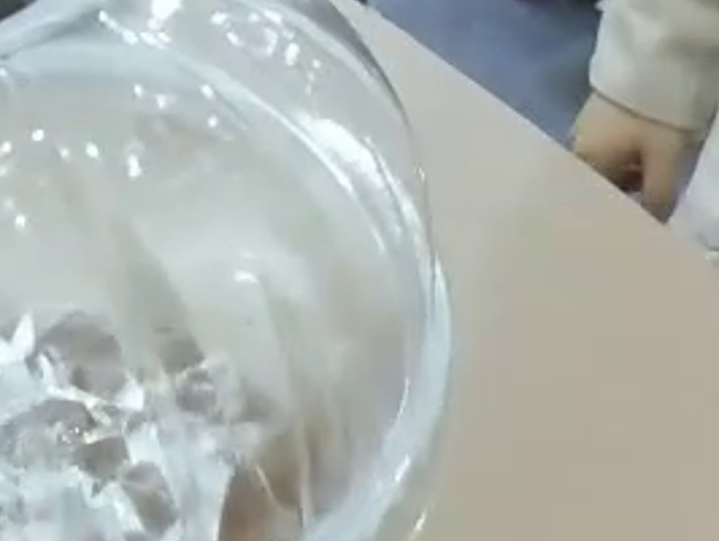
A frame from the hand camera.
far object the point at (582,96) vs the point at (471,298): the point at (582,96)
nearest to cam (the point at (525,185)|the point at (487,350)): the point at (487,350)
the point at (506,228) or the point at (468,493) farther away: the point at (506,228)
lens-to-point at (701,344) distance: 32 cm
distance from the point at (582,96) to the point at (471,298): 208 cm
